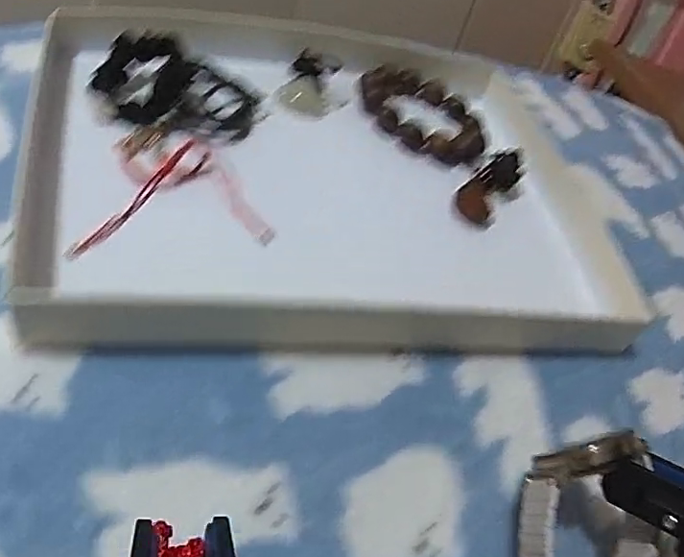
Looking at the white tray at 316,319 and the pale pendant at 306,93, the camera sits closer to the white tray.
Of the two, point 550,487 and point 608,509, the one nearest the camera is point 550,487.
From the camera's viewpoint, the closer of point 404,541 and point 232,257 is point 404,541.
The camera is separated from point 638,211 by 17.9 inches.
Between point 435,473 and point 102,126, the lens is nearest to point 435,473.
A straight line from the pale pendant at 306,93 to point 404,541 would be 10.6 inches long.
